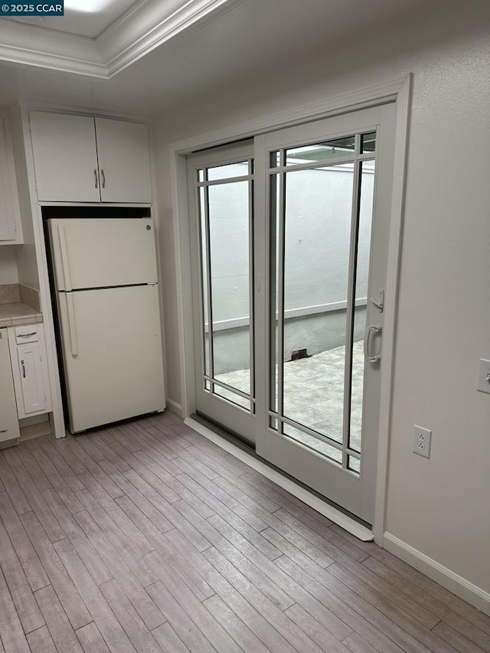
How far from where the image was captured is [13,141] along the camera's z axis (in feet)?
10.8

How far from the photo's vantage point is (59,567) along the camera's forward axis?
217cm

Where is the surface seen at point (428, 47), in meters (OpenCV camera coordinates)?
(0.70, -1.07, 1.75)

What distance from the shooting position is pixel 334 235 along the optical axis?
236 cm

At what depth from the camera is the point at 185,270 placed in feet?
11.6

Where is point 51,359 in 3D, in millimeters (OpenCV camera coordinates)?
(-1435, 244, 3377)

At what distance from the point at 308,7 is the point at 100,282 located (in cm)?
225

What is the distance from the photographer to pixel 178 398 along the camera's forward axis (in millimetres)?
3852

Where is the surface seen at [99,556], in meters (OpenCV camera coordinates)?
(-0.72, 1.13, 2.24)

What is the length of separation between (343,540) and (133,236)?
8.16ft

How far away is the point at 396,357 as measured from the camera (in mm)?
2053

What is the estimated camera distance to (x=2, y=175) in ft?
11.0

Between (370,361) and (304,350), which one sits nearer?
(370,361)

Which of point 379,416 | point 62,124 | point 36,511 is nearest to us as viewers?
point 379,416

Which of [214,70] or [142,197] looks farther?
[142,197]

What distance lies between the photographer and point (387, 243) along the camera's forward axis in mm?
2039

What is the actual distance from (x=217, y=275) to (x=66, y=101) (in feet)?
5.06

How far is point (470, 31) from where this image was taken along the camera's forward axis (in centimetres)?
161

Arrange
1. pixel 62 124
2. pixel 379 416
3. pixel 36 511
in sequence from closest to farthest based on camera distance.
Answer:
pixel 379 416
pixel 36 511
pixel 62 124

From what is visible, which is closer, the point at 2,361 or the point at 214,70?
the point at 214,70

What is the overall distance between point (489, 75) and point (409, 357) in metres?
1.10

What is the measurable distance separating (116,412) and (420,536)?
93.3 inches

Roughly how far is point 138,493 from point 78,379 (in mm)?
1048
